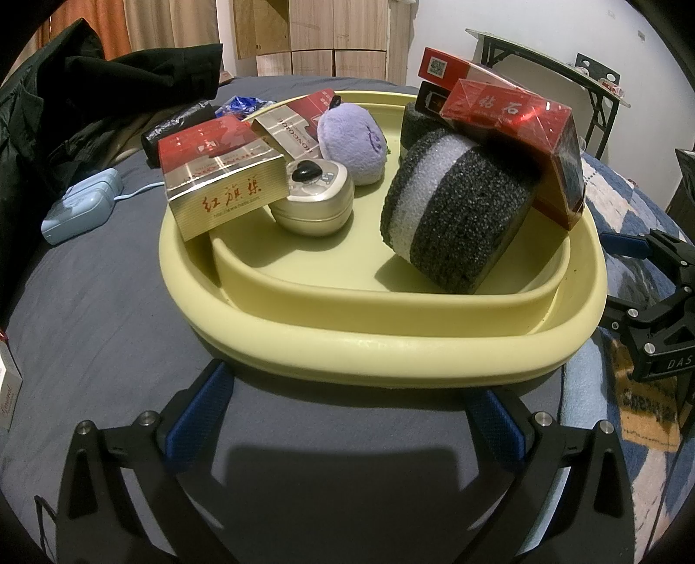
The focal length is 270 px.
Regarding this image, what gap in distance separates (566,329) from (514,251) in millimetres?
68

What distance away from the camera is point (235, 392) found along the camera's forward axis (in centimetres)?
10.1

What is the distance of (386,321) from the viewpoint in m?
0.099

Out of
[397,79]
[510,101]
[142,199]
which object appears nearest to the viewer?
[510,101]

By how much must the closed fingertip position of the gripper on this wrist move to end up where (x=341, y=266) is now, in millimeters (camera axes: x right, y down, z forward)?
(0, -45, 6)

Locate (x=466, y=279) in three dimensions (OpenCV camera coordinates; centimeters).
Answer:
(4.7, -0.3, 9.3)

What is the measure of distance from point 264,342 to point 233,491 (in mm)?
65

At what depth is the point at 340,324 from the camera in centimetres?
10.2

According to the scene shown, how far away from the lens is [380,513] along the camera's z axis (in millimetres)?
72

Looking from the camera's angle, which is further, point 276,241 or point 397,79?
point 397,79

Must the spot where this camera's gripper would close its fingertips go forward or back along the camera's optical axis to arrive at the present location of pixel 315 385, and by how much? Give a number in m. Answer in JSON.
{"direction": "back", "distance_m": 0.027}

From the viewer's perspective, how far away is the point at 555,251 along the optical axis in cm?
11.4

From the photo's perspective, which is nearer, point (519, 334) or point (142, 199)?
point (519, 334)

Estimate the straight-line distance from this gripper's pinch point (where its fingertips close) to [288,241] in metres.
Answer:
0.070

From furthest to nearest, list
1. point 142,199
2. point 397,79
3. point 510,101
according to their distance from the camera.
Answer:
point 397,79
point 142,199
point 510,101

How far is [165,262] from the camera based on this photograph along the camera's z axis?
3.85 inches

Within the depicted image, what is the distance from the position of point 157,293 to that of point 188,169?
0.075 m

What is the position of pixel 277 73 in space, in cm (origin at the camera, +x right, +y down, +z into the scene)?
(-50.9, -165.6, 153.6)

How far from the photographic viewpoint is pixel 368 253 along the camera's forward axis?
0.141m

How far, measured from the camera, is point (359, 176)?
161mm

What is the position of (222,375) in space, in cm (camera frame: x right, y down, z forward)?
(-4.8, 3.6, 9.5)

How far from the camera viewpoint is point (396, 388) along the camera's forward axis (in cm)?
10.2

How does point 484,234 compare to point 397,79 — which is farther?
point 397,79

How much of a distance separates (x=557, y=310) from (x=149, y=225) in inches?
10.73

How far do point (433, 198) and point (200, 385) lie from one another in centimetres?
11.0

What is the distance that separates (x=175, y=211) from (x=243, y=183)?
0.033m

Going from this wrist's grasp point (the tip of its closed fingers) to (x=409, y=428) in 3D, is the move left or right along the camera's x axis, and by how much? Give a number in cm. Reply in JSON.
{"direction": "right", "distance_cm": 2.6}
